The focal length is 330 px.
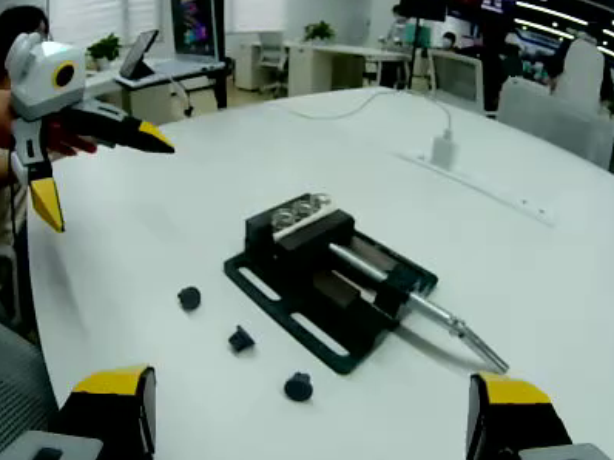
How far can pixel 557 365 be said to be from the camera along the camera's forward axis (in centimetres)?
20.2

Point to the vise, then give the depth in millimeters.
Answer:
(329, 264), 276 millimeters

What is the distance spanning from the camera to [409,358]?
8.76 inches

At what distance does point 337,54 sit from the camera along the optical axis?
3747 mm

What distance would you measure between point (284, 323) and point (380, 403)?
9.4 cm

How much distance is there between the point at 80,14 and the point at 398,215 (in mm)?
4580

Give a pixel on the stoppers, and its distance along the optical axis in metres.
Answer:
[241,337], 0.221 metres

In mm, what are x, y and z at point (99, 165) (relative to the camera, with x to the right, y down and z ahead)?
(-362, -109, 481)

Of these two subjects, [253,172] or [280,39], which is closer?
[253,172]

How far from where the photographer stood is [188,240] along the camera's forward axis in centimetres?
32.9

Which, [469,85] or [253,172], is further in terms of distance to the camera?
[469,85]

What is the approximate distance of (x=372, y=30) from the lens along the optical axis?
5.48m

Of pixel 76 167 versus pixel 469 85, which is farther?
pixel 469 85

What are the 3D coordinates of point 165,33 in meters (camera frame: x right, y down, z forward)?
(-1.970, -2.727, 3.647)

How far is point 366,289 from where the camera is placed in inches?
10.27

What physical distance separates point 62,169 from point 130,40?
13.781 feet

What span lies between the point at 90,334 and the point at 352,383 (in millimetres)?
209

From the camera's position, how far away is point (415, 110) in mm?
883

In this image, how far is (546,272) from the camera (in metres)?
0.30
